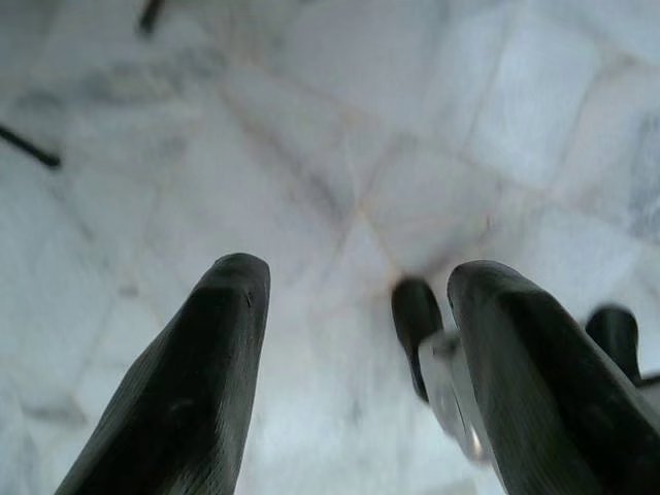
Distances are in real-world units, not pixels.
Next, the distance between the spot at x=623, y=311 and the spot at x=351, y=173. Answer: Roughly 18.0 in.
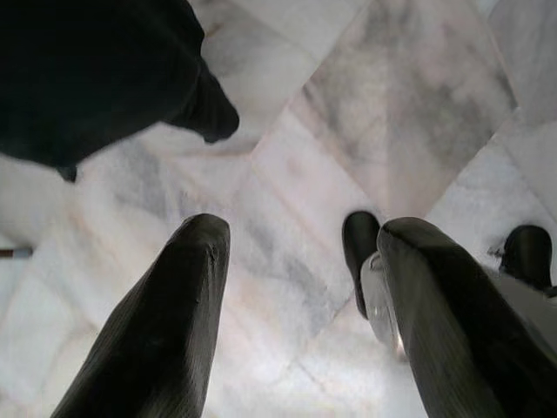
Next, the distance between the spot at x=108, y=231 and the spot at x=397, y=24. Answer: Roughly 26.0 in.
